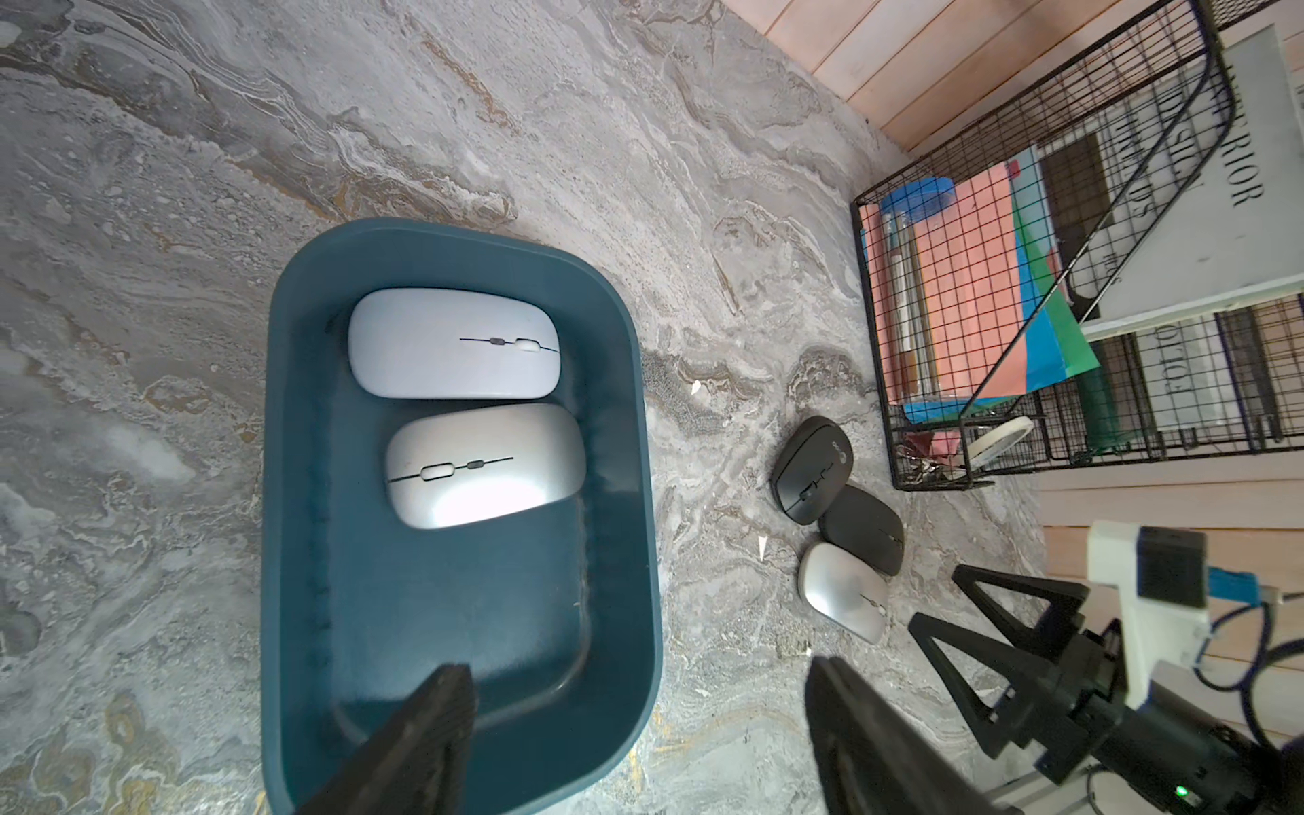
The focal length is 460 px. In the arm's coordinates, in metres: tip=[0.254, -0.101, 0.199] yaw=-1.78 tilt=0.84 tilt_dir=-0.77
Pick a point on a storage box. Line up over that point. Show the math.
Storage box: pixel (613, 437)
Where the gripper would land: (467, 581)
Gap right in the image ≈ 0.070 m
Gap up in the image ≈ 0.076 m
Image right, in the arm's axes = (cos(yaw), sin(yaw)) = (cos(-1.78), sin(-1.78)) = (-0.208, -0.978)
Image up, in the arm's axes = (-sin(yaw), cos(yaw)) = (0.978, -0.208)
Move = gap right * image right + gap up * image up = 0.070 * (-0.208, -0.978) + 0.076 * (0.978, -0.208) = (0.060, -0.084) m
Goal = tip + move = (0.254, -0.101) + (0.060, -0.084) = (0.314, -0.185) m
Length of the move = sqrt(0.060^2 + (-0.084)^2) = 0.103 m
Lined up already (within 0.02 m)? 0.103 >= 0.02, so no
